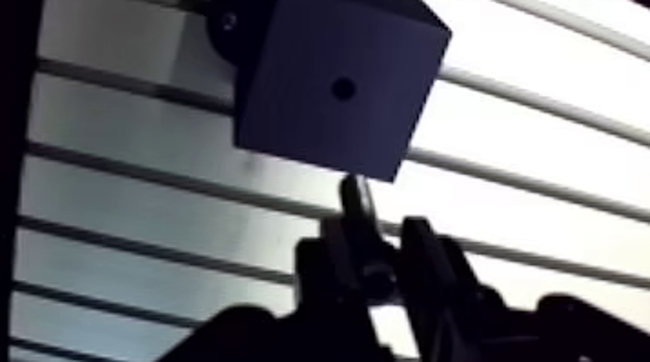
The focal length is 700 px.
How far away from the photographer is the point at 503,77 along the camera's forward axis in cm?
37.0

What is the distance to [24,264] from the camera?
394mm

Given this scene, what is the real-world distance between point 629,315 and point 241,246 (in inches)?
11.42

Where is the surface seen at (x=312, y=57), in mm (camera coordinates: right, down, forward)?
(-5, -50, 279)

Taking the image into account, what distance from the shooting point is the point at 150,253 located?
40.4cm

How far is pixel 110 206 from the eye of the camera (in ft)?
1.255

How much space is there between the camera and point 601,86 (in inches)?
14.97

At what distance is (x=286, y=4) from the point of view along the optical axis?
0.879ft

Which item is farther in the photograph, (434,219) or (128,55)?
(434,219)

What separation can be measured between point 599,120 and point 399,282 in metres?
0.276

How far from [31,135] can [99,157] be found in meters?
0.040

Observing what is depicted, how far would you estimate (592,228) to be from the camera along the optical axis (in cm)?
43.1

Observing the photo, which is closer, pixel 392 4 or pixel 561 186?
pixel 392 4

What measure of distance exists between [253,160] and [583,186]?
20.2cm

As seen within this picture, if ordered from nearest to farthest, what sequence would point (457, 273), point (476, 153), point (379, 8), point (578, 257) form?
1. point (457, 273)
2. point (379, 8)
3. point (476, 153)
4. point (578, 257)

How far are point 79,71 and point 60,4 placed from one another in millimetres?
39

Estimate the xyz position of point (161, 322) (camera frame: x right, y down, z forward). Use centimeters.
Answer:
(-10.3, 9.1, 42.9)

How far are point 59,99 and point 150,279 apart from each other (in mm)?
126

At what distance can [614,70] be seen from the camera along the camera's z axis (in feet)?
1.235

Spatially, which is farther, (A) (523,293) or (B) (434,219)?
(A) (523,293)

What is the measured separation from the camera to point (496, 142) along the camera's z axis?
0.390 m

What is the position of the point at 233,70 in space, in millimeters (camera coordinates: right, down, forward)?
(-46, -57, 352)

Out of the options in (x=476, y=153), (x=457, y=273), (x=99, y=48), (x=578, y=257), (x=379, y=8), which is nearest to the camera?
(x=457, y=273)
